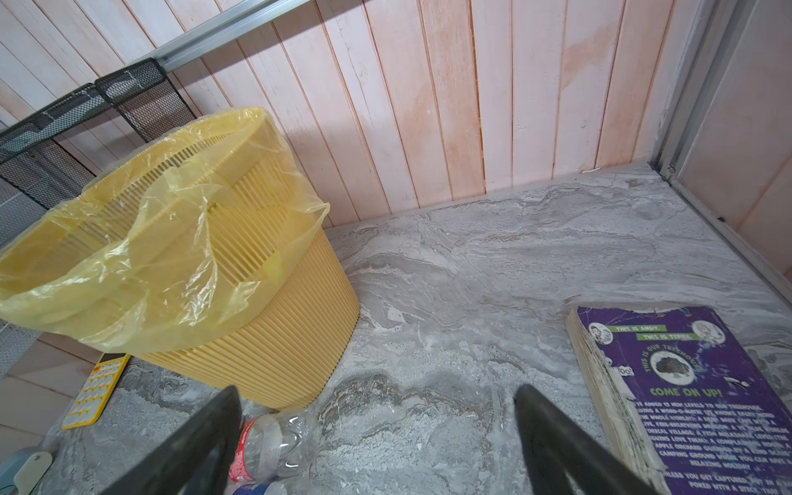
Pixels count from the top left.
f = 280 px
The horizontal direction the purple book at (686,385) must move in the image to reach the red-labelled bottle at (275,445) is left.
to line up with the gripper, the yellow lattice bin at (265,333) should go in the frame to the right.
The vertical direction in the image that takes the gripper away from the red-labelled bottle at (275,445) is up.
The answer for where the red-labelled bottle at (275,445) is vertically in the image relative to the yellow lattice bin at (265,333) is down.
